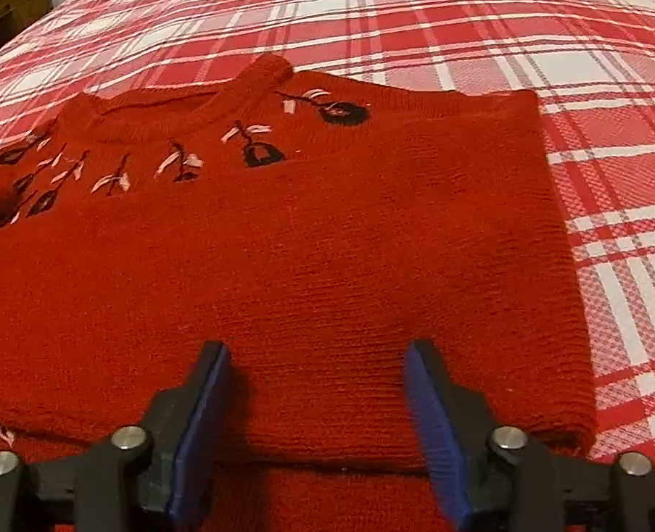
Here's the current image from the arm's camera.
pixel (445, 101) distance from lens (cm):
20.4
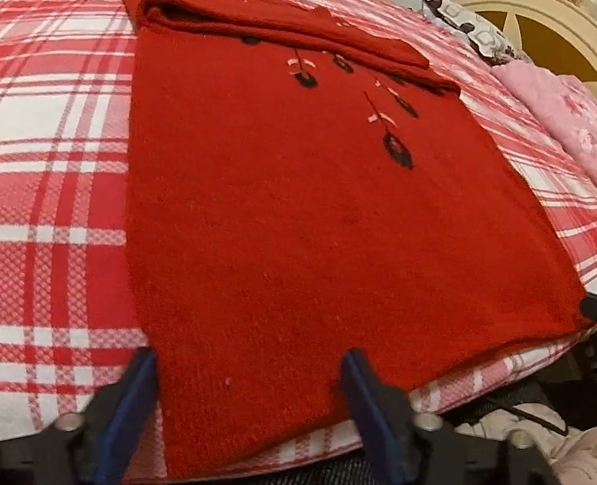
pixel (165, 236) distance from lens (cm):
12.3
